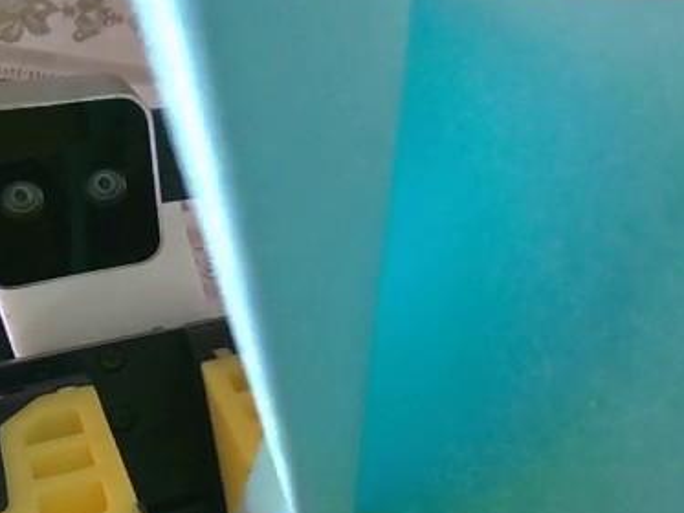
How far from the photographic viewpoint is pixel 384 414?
0.090 metres

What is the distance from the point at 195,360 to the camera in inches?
6.78

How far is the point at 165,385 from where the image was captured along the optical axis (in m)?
0.175

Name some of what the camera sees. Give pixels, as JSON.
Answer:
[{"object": "paper", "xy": [615, 259]}]

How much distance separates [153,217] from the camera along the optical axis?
176 millimetres

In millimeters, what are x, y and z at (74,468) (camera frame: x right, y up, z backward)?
(-50, -39, -131)

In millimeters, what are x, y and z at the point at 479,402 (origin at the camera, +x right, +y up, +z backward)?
(17, -18, -88)

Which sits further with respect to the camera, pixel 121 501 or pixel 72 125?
pixel 72 125

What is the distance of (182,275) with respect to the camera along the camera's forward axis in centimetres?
18.6

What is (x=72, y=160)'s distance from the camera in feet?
0.532

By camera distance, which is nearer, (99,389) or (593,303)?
(593,303)

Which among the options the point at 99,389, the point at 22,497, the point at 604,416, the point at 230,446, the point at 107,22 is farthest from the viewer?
the point at 107,22

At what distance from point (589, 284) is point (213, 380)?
92mm

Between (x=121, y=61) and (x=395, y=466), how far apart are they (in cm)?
62.1

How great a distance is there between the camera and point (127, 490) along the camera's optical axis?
0.121 metres

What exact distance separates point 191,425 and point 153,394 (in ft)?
0.041

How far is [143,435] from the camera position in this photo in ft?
0.563

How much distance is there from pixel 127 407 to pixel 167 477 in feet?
0.065
